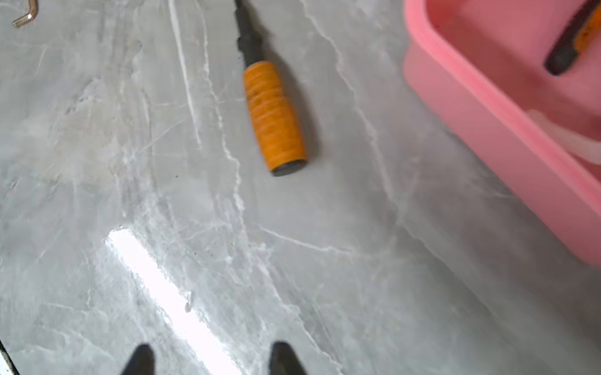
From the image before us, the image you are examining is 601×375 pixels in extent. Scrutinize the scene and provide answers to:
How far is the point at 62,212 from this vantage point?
25.1 centimetres

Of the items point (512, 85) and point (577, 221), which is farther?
point (512, 85)

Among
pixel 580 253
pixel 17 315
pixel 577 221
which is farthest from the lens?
pixel 17 315

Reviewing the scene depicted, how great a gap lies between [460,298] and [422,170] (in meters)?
0.064

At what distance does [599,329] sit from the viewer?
0.738ft

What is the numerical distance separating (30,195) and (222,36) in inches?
7.22

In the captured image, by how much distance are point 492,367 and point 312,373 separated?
0.087 meters

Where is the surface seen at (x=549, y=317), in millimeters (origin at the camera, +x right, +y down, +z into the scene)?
(115, 57, 227)

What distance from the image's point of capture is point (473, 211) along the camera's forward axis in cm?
23.3

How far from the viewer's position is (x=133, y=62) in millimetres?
255

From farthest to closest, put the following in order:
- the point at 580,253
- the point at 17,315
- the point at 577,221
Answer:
the point at 17,315 → the point at 580,253 → the point at 577,221

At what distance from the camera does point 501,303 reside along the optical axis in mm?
228

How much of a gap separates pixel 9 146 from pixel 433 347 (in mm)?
313

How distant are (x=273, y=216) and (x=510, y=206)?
0.122 metres

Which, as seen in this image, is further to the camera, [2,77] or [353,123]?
[2,77]

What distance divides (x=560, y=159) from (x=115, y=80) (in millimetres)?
251

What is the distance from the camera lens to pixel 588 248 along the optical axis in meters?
0.215

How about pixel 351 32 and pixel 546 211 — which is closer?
pixel 546 211

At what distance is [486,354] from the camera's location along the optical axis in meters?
0.227

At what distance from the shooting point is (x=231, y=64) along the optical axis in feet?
0.818

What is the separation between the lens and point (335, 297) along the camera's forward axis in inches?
9.20

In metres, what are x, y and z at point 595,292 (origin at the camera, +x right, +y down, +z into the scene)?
(0.134, 0.045, 0.226)

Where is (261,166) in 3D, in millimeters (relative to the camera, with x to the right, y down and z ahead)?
(-26, -13, 242)
